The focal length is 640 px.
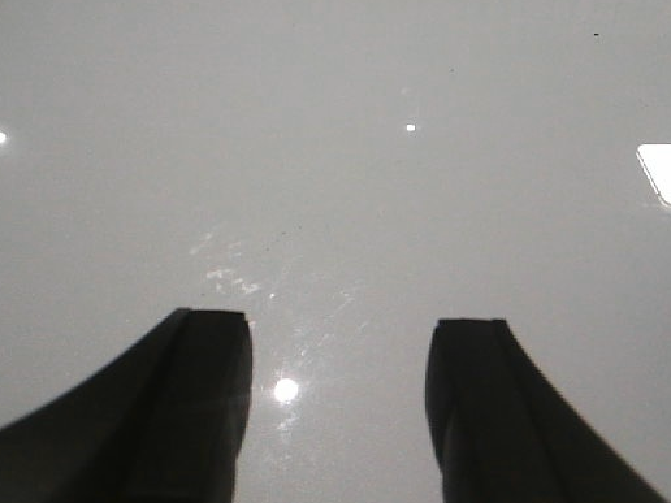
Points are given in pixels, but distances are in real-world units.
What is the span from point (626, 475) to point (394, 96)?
19.91 inches

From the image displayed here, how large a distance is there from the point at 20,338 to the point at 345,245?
0.670 ft

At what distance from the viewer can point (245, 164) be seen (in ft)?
1.610

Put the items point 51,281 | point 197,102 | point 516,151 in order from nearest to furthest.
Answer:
point 51,281
point 516,151
point 197,102

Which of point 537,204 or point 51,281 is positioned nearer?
point 51,281

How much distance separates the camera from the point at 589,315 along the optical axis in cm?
39.3

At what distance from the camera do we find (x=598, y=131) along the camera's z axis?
0.521 meters

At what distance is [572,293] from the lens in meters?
0.404

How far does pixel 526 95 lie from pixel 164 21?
372 mm

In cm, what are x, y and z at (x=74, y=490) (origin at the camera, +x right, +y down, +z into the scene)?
(-2.7, 2.5, 6.9)

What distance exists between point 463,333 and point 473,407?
0.81 inches

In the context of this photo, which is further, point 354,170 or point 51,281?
point 354,170

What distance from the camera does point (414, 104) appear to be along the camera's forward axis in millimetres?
548

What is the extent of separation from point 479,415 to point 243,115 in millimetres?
479

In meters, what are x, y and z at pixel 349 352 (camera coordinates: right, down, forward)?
(0.008, 0.059, 0.374)

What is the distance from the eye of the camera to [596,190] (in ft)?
1.547

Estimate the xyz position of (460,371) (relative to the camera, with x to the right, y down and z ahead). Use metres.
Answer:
(0.019, 0.018, 0.098)

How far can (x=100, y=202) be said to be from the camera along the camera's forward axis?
0.462 meters

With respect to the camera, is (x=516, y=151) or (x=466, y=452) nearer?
(x=466, y=452)

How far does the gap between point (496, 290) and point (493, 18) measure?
0.376m

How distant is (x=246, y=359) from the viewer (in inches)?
4.34

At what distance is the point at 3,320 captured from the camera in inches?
15.33

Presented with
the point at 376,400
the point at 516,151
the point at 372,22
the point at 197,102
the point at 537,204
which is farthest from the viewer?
the point at 372,22
